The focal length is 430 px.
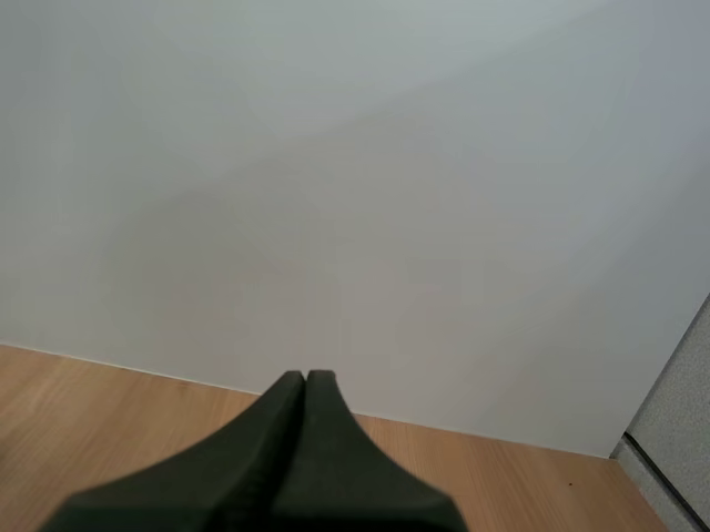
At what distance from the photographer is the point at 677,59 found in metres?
0.378

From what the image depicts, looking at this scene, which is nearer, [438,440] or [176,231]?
[176,231]

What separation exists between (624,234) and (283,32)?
0.381 metres

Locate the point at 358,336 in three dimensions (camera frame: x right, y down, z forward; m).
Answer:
(0.001, 0.071, 0.466)

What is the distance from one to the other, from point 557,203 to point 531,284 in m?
0.087

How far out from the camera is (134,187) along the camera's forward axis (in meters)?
0.396

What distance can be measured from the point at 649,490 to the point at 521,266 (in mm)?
315

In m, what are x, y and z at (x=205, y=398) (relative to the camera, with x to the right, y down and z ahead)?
(-0.166, 0.140, 0.469)

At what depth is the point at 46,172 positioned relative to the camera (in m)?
0.388

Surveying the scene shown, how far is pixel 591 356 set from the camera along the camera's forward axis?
0.490m

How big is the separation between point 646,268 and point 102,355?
0.596 meters

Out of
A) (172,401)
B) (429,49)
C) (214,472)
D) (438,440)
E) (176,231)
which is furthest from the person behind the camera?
(438,440)

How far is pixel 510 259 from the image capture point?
44.1cm

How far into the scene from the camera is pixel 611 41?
0.370 meters

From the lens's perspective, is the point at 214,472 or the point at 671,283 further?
the point at 671,283

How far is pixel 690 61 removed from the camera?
0.380 metres

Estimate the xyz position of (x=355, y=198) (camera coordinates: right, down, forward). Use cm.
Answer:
(-0.2, -6.8, 40.9)

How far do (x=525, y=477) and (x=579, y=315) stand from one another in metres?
0.191

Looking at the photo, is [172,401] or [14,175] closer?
[14,175]

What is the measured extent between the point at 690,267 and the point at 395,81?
37.2cm

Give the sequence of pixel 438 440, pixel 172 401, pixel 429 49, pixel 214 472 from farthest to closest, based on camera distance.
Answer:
pixel 438 440, pixel 172 401, pixel 429 49, pixel 214 472

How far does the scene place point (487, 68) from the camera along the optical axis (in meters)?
0.371

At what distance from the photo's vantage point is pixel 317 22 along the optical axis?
352 mm
